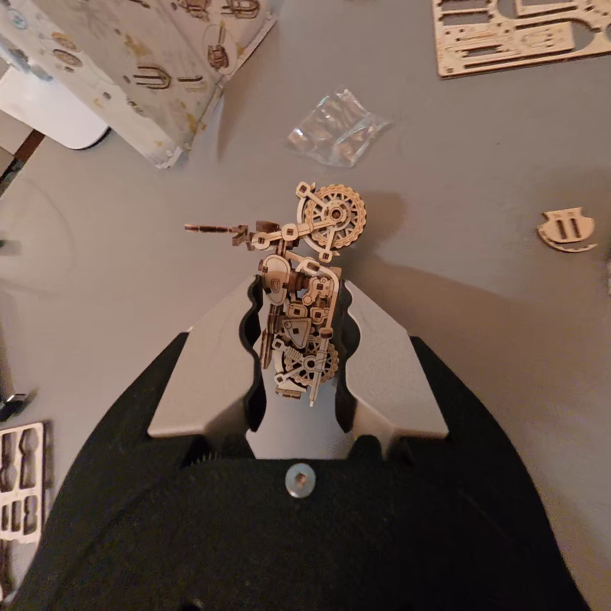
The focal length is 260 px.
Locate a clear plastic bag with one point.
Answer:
(337,129)

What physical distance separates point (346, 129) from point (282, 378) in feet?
0.634

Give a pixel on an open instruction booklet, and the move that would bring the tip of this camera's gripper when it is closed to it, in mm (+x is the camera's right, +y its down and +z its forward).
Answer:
(142, 66), offset (-108, -144, 17)

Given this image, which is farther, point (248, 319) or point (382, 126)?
point (382, 126)

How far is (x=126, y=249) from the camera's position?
0.217 meters

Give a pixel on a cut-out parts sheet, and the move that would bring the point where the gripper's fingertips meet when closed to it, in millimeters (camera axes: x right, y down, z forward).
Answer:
(516, 36), offset (154, -182, 35)

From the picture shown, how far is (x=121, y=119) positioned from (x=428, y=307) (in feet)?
0.847

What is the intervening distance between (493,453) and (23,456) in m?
0.303

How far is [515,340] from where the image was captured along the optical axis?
157 mm

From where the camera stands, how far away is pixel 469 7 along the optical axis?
0.656 feet

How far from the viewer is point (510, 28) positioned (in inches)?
7.44

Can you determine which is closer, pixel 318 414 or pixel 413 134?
pixel 318 414

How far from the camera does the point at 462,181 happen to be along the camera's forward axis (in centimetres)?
17.9

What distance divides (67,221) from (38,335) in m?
0.103

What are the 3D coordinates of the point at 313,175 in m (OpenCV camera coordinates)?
(0.006, -0.101, 0.199)

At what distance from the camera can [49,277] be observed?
0.226m

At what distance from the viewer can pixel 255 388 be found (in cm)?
7.3

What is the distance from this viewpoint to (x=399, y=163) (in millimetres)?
190

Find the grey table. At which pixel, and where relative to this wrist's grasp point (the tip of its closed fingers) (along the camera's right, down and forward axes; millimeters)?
[99,264], offset (-176, -21, 66)

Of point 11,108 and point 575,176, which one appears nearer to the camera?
point 575,176

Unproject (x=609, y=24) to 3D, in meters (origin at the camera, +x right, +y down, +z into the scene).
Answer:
(0.211, -0.194, 0.177)

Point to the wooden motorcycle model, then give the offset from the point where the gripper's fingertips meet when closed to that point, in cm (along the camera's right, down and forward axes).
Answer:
(307, 317), offset (0.1, 2.1, -1.2)
